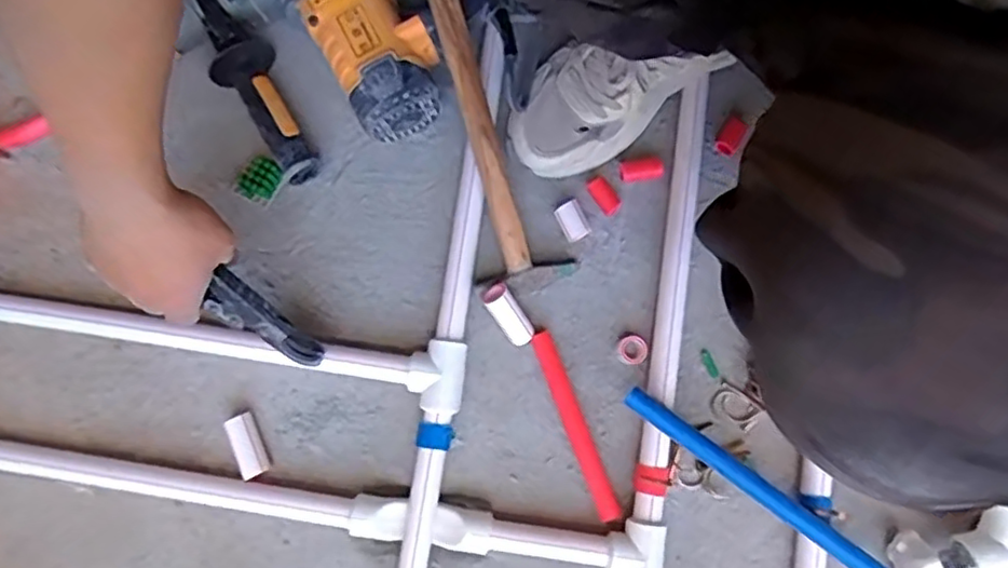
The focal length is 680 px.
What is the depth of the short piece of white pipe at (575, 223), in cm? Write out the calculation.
Endpoints: (563, 202), (581, 239)
True size ≈ 4.1 cm
Apparent size = sqrt((581 - 563)^2 + (239 - 202)^2) = 41 px
Depth = focal length * true size / apparent size = 680 * 4.1 / 41 = 68.0 cm
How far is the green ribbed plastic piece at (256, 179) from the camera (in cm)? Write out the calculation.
Endpoints: (275, 160), (246, 199)
True size ≈ 4.8 cm
Apparent size = sqrt((275 - 246)^2 + (199 - 160)^2) = 49 px
Depth = focal length * true size / apparent size = 680 * 4.8 / 49 = 66.6 cm
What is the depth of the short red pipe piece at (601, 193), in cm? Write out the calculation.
Endpoints: (591, 177), (616, 212)
True size ≈ 4.2 cm
Apparent size = sqrt((616 - 591)^2 + (212 - 177)^2) = 43 px
Depth = focal length * true size / apparent size = 680 * 4.2 / 43 = 66.4 cm
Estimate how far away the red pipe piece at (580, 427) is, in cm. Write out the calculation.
Endpoints: (537, 330), (615, 523)
True size ≈ 19.7 cm
Apparent size = sqrt((615 - 537)^2 + (523 - 330)^2) = 208 px
Depth = focal length * true size / apparent size = 680 * 19.7 / 208 = 64.4 cm
